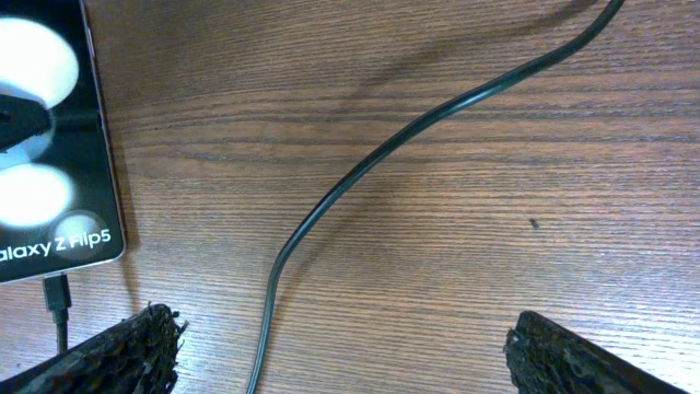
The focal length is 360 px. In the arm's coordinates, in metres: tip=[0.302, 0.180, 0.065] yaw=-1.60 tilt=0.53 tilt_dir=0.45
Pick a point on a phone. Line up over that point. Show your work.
Phone: pixel (61, 228)
Where the gripper would land: (389, 275)
Gap right in the picture ~ -0.185 m
Gap up in the picture ~ 0.020 m
Picture right, in the arm's axes = (cos(yaw), sin(yaw)) = (cos(-1.60), sin(-1.60)) = (-0.029, -1.000)
Picture up, in the arm's axes = (-sin(yaw), cos(yaw)) = (1.000, -0.029)
Move = gap right * picture right + gap up * picture up = -0.185 * (-0.029, -1.000) + 0.020 * (1.000, -0.029) = (0.025, 0.184) m
Goal = tip + move = (0.302, 0.180) + (0.025, 0.184) = (0.327, 0.364) m
Length of the move = sqrt(0.025**2 + 0.184**2) = 0.186 m
Lined up already (within 0.02 m)? 0.186 >= 0.02, so no
